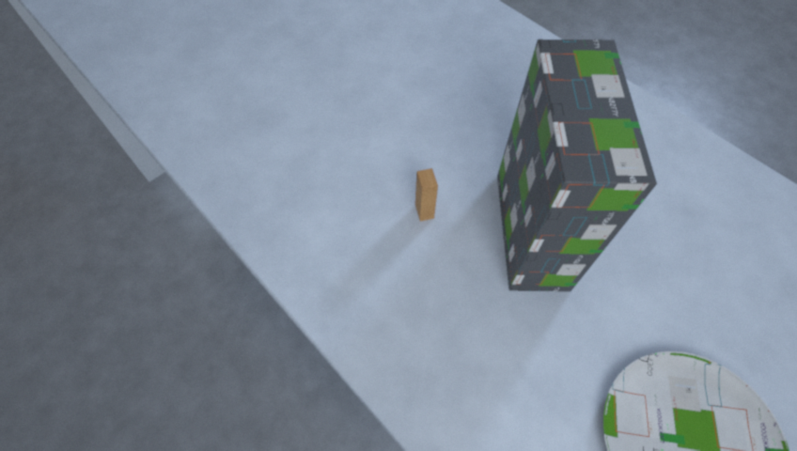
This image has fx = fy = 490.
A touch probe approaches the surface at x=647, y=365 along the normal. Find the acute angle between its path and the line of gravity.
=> Around 24 deg.
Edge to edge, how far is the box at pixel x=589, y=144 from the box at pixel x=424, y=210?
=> Around 8 cm.
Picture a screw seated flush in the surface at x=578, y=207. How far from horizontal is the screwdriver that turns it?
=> Around 0 deg.
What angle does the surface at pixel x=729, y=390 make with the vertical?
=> Around 72 deg.
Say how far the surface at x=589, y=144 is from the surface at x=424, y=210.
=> Around 24 cm.
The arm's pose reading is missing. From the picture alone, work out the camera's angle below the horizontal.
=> Around 60 deg.
